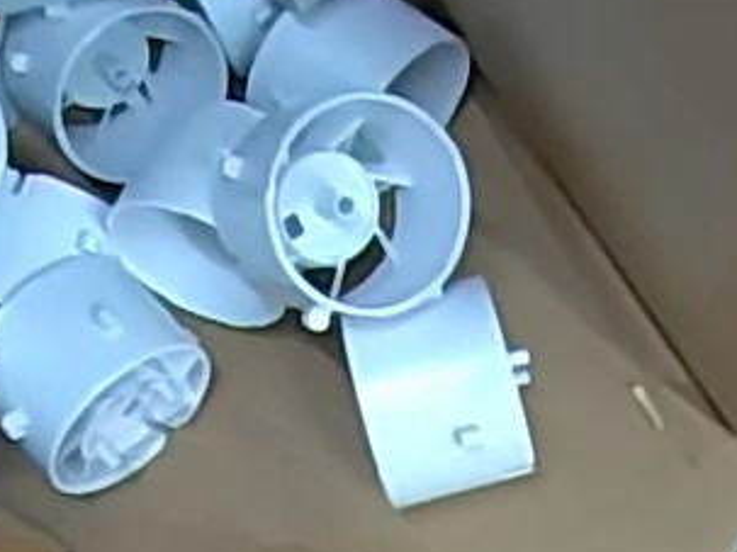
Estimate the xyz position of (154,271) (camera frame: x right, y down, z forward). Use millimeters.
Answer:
(-55, -1, 390)

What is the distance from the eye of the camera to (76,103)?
16.22 inches

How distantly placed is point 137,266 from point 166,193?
0.03 meters

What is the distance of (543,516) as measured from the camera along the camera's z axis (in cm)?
37.2

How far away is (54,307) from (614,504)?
0.474 ft

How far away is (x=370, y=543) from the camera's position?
381mm

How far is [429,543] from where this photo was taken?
0.38 m

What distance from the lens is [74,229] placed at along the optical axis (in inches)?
14.93

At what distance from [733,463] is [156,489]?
146 mm

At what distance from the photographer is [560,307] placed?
1.271 feet

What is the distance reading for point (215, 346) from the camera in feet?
1.28

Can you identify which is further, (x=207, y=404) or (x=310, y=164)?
(x=207, y=404)

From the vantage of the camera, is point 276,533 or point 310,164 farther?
point 276,533

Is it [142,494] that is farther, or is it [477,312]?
[142,494]

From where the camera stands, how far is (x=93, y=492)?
0.38 m

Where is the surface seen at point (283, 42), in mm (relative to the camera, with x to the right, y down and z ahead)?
(-21, -59, 378)

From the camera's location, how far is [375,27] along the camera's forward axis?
0.38 m

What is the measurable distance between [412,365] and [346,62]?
83 millimetres

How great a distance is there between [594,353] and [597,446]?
0.02 meters

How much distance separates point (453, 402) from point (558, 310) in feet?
0.20

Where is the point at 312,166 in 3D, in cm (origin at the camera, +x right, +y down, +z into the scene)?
(-1.3, -2.6, 35.2)
